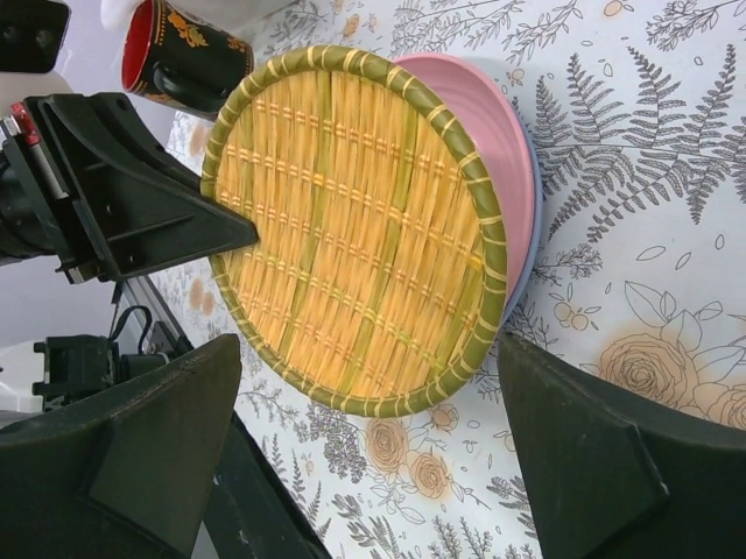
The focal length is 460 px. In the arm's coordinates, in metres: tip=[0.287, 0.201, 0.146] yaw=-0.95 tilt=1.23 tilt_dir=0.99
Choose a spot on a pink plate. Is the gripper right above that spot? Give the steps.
Pink plate: at (470, 93)
Where the gripper would land: (469, 351)
Error right in the image ≈ -0.019 m
Error up in the image ≈ 0.146 m
Image right, in the arm's axes = (cos(yaw), sin(yaw)) = (cos(-0.95), sin(-0.95)) = (0.582, -0.813)
Image up, in the arm's axes = (-sin(yaw), cos(yaw)) = (0.813, 0.582)
Move = error right × image right + error up × image up = -0.019 × (0.582, -0.813) + 0.146 × (0.813, 0.582) = (0.108, 0.100) m
Target = tip + move = (0.287, 0.201) + (0.108, 0.100) = (0.395, 0.301) m
Length of the move = √(0.108² + 0.100²) = 0.147 m
Lined up (within 0.02 m)? 0.147 ≥ 0.02, so no
